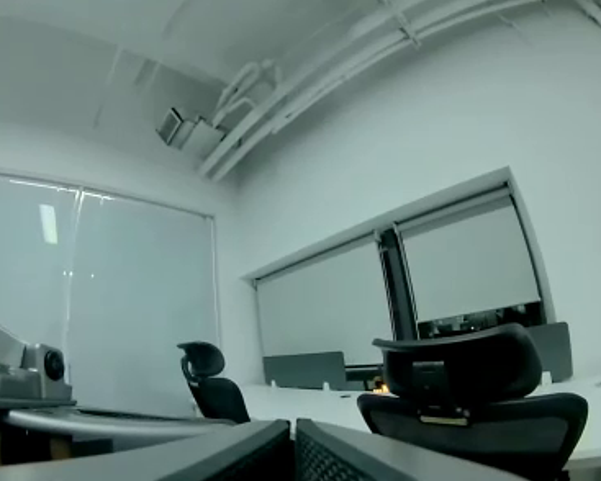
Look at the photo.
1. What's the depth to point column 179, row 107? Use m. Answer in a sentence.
I'd estimate 2.18 m.
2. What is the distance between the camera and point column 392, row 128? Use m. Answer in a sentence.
The depth is 1.52 m.
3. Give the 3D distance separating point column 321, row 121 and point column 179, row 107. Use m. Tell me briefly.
Best guess: 1.34 m.
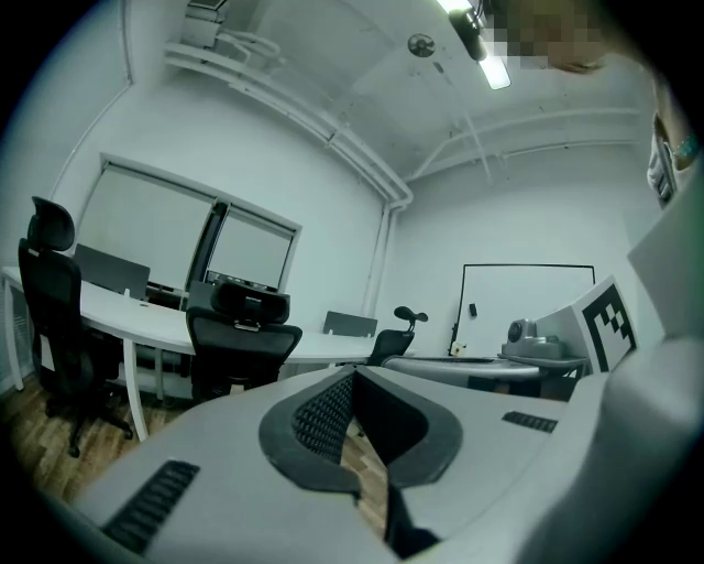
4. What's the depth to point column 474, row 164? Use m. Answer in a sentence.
I'd estimate 1.75 m.
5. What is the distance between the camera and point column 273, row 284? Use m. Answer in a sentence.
The depth is 1.57 m.
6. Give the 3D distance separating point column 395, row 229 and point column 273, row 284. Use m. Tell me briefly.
Best guess: 1.87 m.
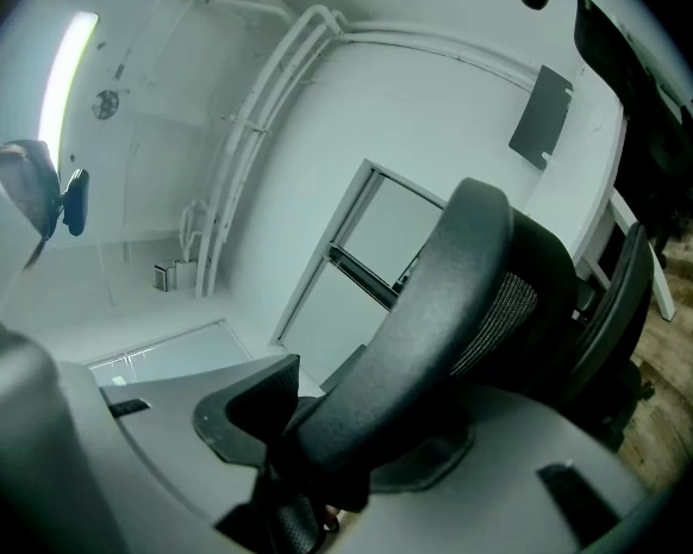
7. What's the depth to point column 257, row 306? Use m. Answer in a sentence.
I'd estimate 1.92 m.
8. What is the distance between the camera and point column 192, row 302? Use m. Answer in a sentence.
The depth is 1.79 m.
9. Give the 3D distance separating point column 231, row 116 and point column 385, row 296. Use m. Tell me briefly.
Best guess: 1.89 m.
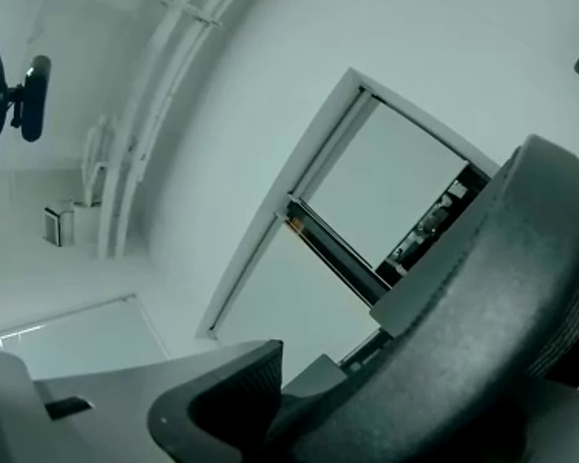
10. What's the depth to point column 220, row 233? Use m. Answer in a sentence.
I'd estimate 1.47 m.
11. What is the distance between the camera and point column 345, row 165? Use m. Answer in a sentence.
The depth is 1.13 m.
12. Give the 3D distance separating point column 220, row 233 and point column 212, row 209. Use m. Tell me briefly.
Best guess: 0.17 m.
